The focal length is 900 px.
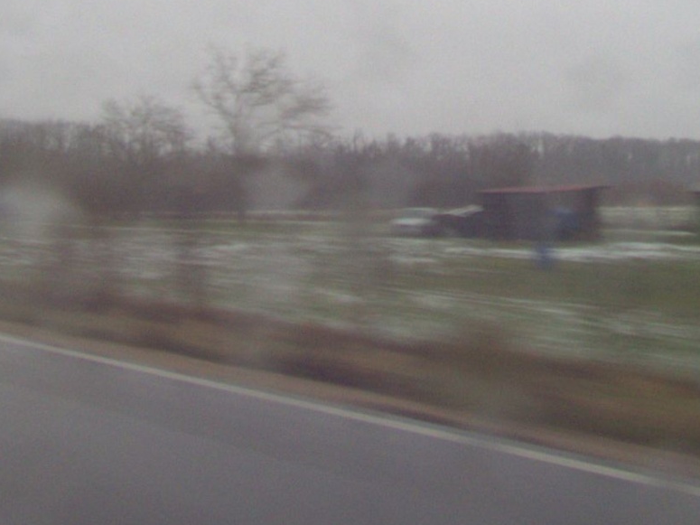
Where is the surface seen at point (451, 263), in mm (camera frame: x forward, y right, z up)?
(30182, 3352, -2)

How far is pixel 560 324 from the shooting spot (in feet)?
52.3

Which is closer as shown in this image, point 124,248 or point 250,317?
point 124,248

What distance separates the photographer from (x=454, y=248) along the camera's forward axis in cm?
3697

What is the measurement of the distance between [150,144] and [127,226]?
184 feet

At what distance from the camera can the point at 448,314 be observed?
17247 millimetres

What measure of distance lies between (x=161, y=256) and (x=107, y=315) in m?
1.48

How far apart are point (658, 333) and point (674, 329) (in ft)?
1.71

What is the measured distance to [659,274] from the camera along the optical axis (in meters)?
26.0

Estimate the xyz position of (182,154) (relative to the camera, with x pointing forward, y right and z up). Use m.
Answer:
(67.19, -12.57, 7.88)

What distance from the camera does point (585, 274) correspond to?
85.2 feet

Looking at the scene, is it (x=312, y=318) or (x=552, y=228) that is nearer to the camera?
(x=312, y=318)

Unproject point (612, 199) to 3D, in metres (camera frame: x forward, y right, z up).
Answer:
(9.20, 2.67, 0.64)

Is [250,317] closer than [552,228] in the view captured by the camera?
Yes

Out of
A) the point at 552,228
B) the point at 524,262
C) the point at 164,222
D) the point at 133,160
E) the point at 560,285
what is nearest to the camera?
the point at 164,222

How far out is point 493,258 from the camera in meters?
32.3

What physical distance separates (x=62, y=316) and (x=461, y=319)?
6.87 metres

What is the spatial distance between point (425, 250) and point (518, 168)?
9835 mm

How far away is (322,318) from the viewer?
54.7 feet

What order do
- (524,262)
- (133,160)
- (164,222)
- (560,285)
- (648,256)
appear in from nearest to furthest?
(164,222)
(560,285)
(524,262)
(648,256)
(133,160)

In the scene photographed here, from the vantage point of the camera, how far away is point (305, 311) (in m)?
17.6

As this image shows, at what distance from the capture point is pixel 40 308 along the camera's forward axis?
16.0 m

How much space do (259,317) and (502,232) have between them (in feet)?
77.3
